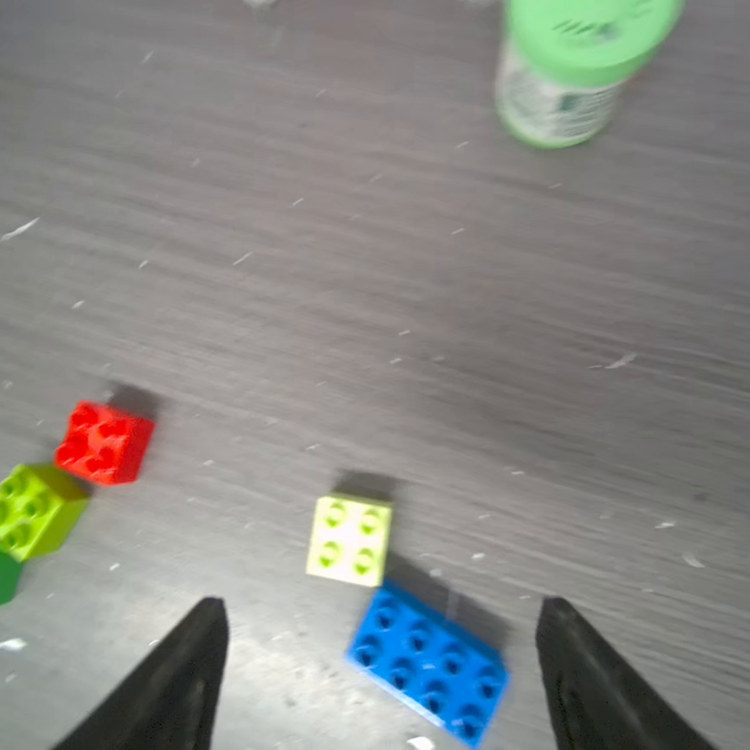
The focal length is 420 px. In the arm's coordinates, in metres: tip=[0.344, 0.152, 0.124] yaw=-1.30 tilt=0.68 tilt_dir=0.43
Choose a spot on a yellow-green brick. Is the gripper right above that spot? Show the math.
Yellow-green brick: at (349, 537)
Going straight down, the gripper lands at: (425, 541)
Gap right in the image ≈ -0.032 m
Gap up in the image ≈ 0.004 m
Image right, in the arm's axes = (cos(yaw), sin(yaw)) = (cos(-1.30), sin(-1.30)) = (0.267, -0.964)
Image up, in the arm's axes = (-sin(yaw), cos(yaw)) = (0.964, 0.267)
Move = gap right × image right + gap up × image up = -0.032 × (0.267, -0.964) + 0.004 × (0.964, 0.267) = (-0.005, 0.032) m
Target = tip + move = (0.344, 0.152) + (-0.005, 0.032) = (0.339, 0.184) m
Distance to move = √((-0.005)² + 0.032²) = 0.032 m
Lined up (within 0.02 m)? 0.032 ≥ 0.02, so no
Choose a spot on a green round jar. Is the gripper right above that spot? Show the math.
Green round jar: at (579, 45)
Going straight down, the gripper lands at: (425, 541)
Gap right in the image ≈ 0.068 m
Gap up in the image ≈ 0.190 m
Image right, in the arm's axes = (cos(yaw), sin(yaw)) = (cos(-1.30), sin(-1.30)) = (0.267, -0.964)
Image up, in the arm's axes = (-sin(yaw), cos(yaw)) = (0.964, 0.267)
Move = gap right × image right + gap up × image up = 0.068 × (0.267, -0.964) + 0.190 × (0.964, 0.267) = (0.201, -0.015) m
Target = tip + move = (0.344, 0.152) + (0.201, -0.015) = (0.545, 0.137) m
Distance to move = √(0.201² + (-0.015)²) = 0.202 m
Lined up (within 0.02 m)? 0.202 ≥ 0.02, so no
